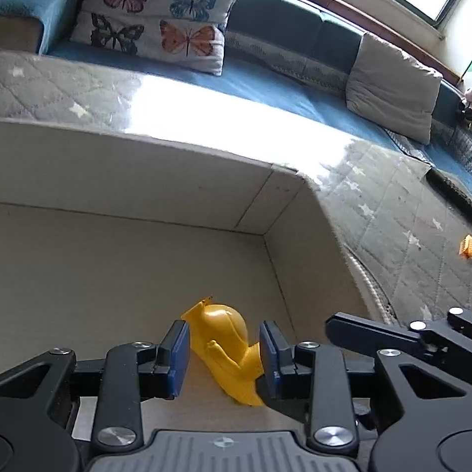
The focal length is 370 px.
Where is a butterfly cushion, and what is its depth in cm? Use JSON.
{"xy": [162, 8], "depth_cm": 122.8}
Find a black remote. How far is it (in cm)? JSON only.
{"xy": [457, 198], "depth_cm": 57.7}
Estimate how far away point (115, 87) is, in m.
0.397
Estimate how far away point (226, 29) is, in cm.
153.3
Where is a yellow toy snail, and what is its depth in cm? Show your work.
Location: (222, 350)
Endpoints: (207, 369), (248, 341)
Size in pixels = sqrt((248 - 207)**2 + (369 - 341)**2) = 50 px
True size ~ 2.7 cm
Distance from the camera = focal length * true size / size in pixels = 370 * 2.7 / 50 = 20.0 cm
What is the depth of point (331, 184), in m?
0.429
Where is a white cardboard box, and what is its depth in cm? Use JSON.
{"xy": [122, 160], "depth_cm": 23.1}
